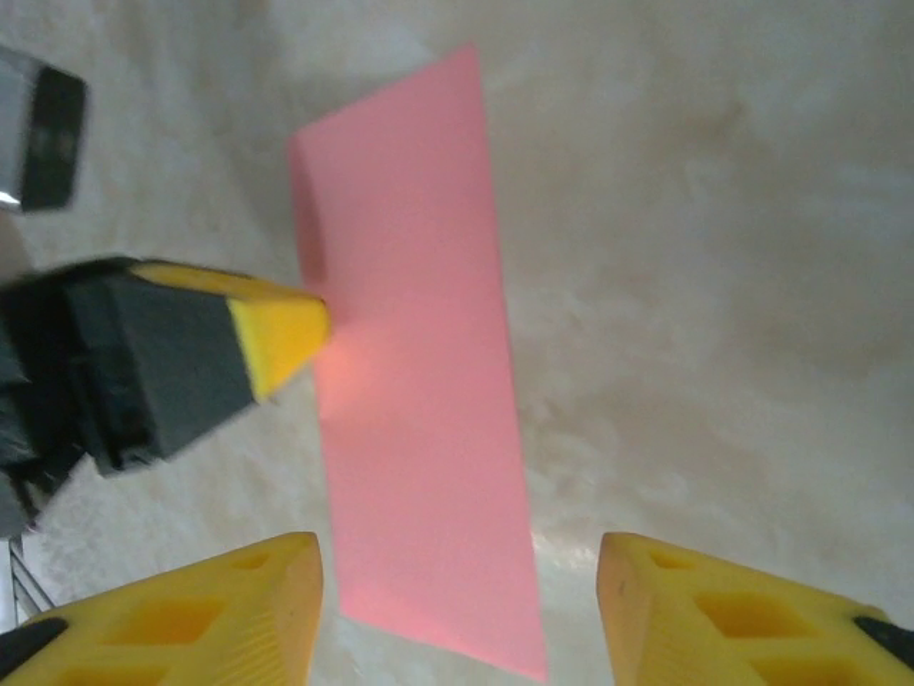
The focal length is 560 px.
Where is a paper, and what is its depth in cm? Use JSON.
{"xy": [392, 177], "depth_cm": 19.4}
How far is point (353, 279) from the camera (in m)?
0.212
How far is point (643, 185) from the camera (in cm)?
13.8
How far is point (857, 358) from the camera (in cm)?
11.3
